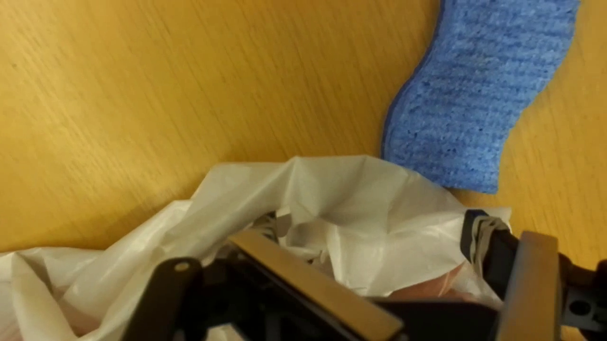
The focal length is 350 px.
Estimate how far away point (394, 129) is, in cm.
18.5
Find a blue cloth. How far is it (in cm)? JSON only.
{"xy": [474, 103], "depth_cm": 18.2}
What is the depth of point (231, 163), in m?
0.213
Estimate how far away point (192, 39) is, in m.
0.196
